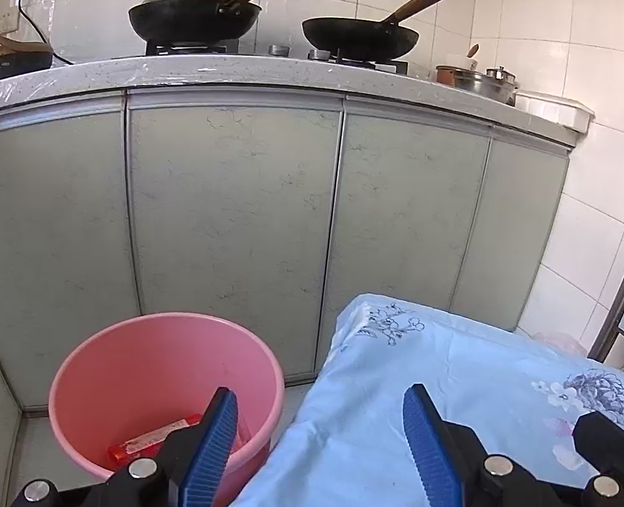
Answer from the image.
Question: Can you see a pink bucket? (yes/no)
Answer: yes

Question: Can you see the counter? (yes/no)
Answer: yes

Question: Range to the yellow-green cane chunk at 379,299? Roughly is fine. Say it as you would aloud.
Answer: not in this picture

